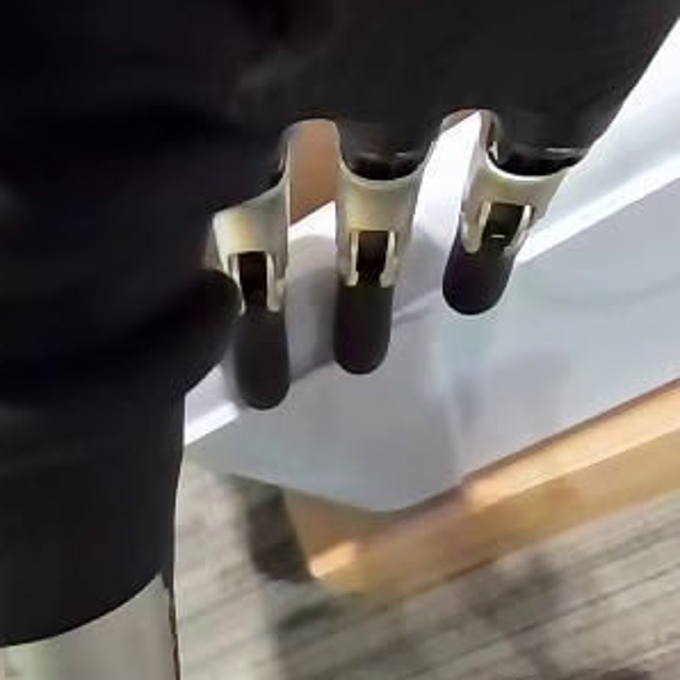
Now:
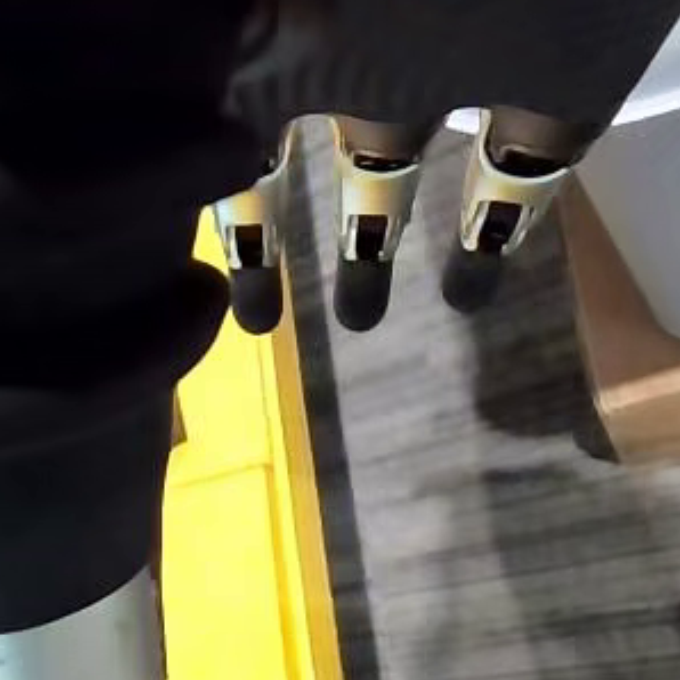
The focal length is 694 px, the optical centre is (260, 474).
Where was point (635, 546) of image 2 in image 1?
[405, 671]
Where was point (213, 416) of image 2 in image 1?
out of view
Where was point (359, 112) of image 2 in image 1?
on the gripper
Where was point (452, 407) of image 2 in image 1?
[234, 563]
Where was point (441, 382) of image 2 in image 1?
[220, 541]
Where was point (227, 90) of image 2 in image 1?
on the gripper
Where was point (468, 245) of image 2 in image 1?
on the gripper
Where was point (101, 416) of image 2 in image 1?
on the gripper
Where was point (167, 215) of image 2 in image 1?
on the gripper
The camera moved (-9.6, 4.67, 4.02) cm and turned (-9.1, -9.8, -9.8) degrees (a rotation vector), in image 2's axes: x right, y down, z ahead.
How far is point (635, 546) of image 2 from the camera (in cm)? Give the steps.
In image 1: (405, 671)
Lens distortion: small
Corrected for the turn = (405, 671) rotated by (9.1, 9.8, 9.8) degrees = (499, 595)
Parallax in x = 499 - 635 = -136 px
Pixels from centre = 499 - 260 = 239 px
Depth = (focal length × move right - pixels from centre × move ahead) / parallax = (694 × (-9.6) - 239 × 4.02) / (-136) = (-6662.4 - 960.78) / (-136) = -7623.18 / (-136) = 56.1 cm
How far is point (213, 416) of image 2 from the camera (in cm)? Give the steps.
In image 1: out of view, so can't triangulate
Depth ≈ 53.8 cm
